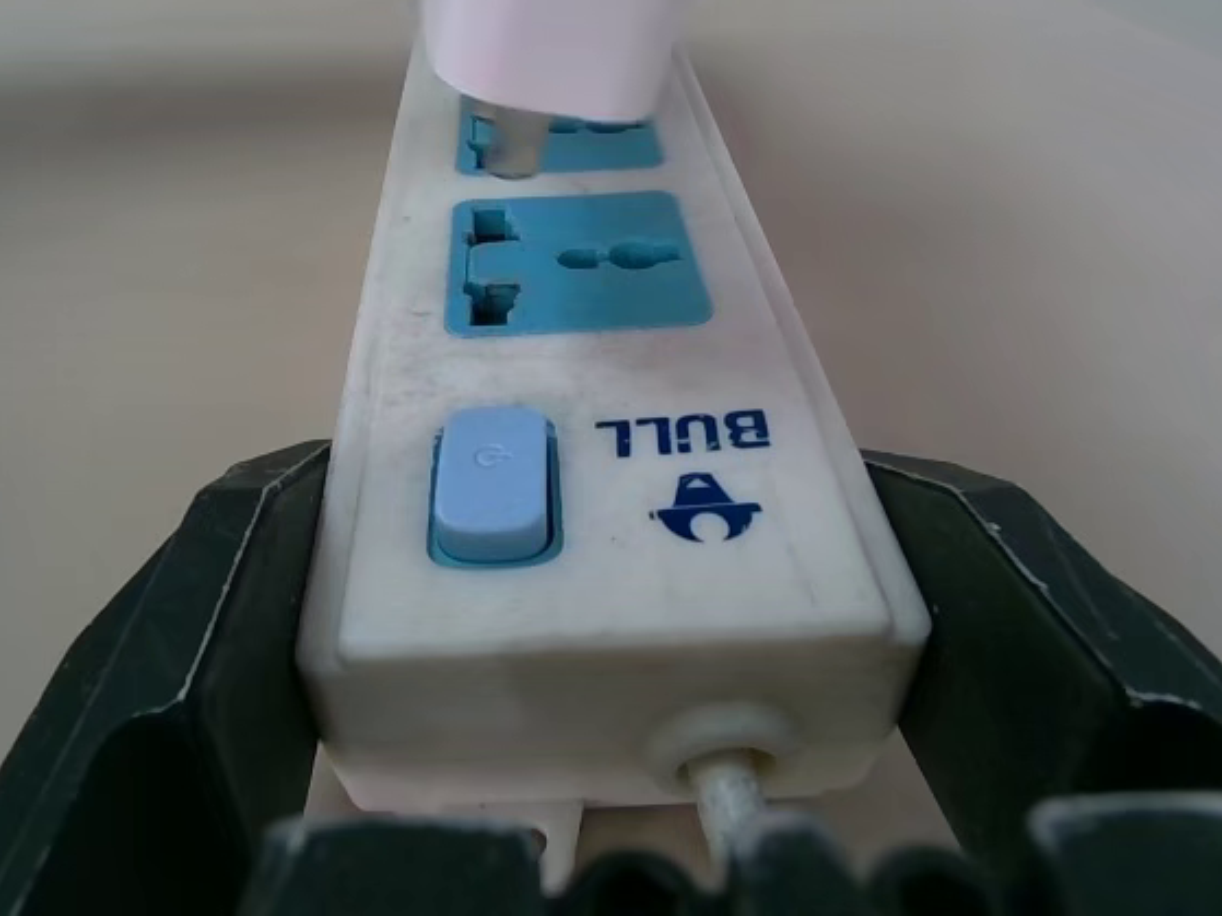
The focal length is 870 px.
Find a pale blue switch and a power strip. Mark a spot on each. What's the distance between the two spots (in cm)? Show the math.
Pale blue switch: at (495, 447), depth ~ 8.3 cm
Power strip: at (709, 597), depth ~ 7.4 cm
Difference across the image ~ 2.2 cm
Depth difference = 8.3 - 7.4 = 0.9 cm
Total distance = sqrt(difference across the image**2 + depth difference**2) = sqrt(2.2**2 + 0.9**2) = 2.4 cm
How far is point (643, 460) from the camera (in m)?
0.085
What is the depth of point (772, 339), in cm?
9.8
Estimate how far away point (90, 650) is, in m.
0.061
